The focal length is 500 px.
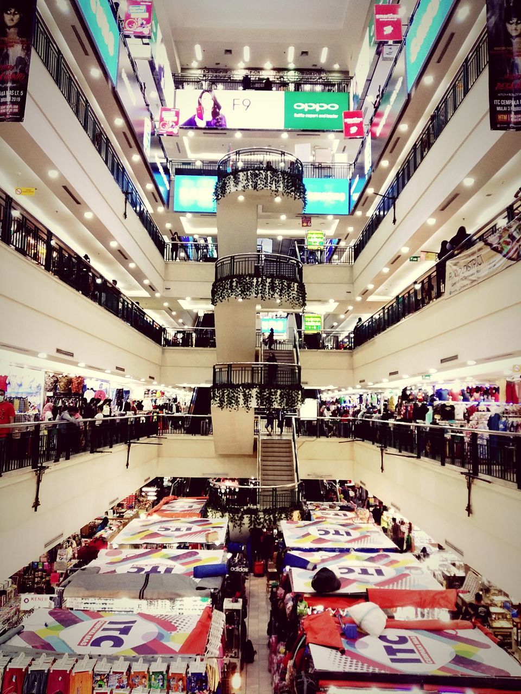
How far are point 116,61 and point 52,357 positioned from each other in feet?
30.5

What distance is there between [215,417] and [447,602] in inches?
416

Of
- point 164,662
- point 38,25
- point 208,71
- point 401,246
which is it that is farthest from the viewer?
point 208,71

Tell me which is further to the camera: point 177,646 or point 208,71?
point 208,71

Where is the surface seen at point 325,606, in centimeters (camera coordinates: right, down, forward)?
(111, 443, 850)

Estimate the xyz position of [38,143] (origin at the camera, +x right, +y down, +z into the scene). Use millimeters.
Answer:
(-4369, -3996, 9797)

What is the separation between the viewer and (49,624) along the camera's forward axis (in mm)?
7660

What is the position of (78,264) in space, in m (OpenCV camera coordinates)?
(-4.89, -2.21, 13.42)

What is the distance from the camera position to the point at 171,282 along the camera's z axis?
908 inches

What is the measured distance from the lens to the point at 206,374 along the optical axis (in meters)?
23.1

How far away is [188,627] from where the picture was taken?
764 cm

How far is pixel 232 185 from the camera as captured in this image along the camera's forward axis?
50.6 ft

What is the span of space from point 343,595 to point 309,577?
0.83 m

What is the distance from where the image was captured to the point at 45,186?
13039mm

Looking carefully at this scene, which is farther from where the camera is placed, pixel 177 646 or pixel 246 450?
pixel 246 450

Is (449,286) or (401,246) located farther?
(401,246)

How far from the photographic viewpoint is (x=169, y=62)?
1046 inches

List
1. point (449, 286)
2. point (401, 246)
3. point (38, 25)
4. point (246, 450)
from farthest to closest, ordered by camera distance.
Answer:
point (246, 450) → point (401, 246) → point (449, 286) → point (38, 25)

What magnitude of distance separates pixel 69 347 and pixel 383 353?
10983 millimetres

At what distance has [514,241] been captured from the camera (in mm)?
8531

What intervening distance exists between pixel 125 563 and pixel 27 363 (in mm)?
6865

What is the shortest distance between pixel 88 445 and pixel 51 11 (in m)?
10.2

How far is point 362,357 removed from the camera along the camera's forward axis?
2180cm
